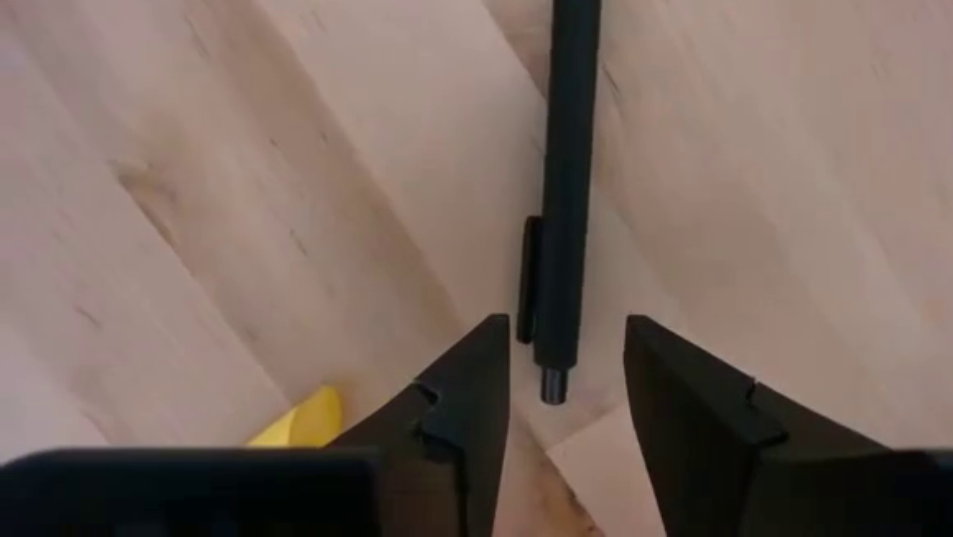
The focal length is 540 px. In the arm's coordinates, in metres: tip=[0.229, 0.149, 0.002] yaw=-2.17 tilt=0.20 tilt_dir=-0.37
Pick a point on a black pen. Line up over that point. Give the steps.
Black pen: at (565, 140)
Going straight down, the gripper lands at: (573, 319)
Error right in the image ≈ -0.003 m
Error up in the image ≈ 0.039 m
Image right, in the arm's axes = (cos(yaw), sin(yaw)) = (cos(-2.17), sin(-2.17)) = (-0.564, -0.826)
Image up, in the arm's axes = (-sin(yaw), cos(yaw)) = (0.826, -0.564)
Move = error right × image right + error up × image up = -0.003 × (-0.564, -0.826) + 0.039 × (0.826, -0.564) = (0.034, -0.020) m
Goal = tip + move = (0.229, 0.149) + (0.034, -0.020) = (0.263, 0.129) m
Distance to move = √(0.034² + (-0.020)²) = 0.039 m
Lined up before moving (within 0.02 m)? 0.039 ≥ 0.02, so no
